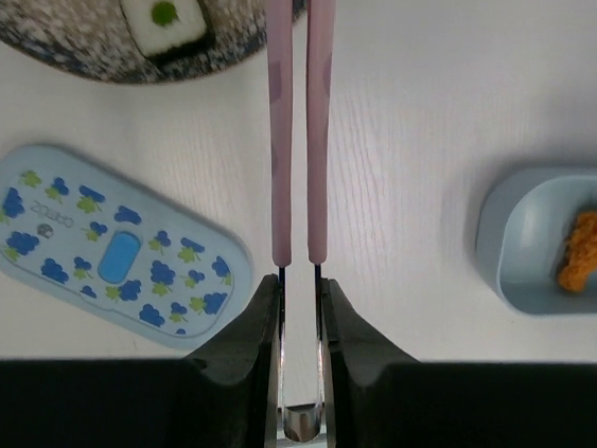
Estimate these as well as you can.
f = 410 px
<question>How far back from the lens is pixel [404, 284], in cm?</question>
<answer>31.7</answer>
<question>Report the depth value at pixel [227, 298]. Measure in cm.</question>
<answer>30.5</answer>
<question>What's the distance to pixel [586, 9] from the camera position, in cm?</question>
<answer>26.1</answer>
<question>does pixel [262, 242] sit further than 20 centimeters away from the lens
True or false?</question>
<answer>True.</answer>
